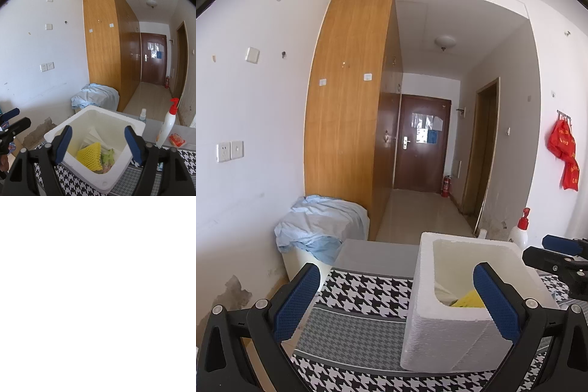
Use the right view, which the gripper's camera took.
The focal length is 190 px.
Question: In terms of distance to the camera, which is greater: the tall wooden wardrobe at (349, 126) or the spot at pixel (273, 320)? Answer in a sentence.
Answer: Comparing the spot at pixel (273, 320) and the tall wooden wardrobe at (349, 126), the more distant object is the tall wooden wardrobe at (349, 126).

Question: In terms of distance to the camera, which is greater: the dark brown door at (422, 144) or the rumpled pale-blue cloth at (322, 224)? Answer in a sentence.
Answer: Comparing the rumpled pale-blue cloth at (322, 224) and the dark brown door at (422, 144), the more distant object is the dark brown door.

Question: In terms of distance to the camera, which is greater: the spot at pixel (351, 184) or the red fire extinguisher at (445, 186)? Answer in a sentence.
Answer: Comparing the red fire extinguisher at (445, 186) and the spot at pixel (351, 184), the more distant object is the red fire extinguisher at (445, 186).

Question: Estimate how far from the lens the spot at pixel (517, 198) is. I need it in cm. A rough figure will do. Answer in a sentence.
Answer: In camera coordinates, the spot at pixel (517, 198) has a depth of 139 cm.

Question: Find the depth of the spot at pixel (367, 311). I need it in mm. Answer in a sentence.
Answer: From where the picture was taken, the spot at pixel (367, 311) is about 306 mm away.

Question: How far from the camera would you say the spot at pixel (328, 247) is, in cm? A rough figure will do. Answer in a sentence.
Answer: The distance from the camera to the spot at pixel (328, 247) is 101 cm.

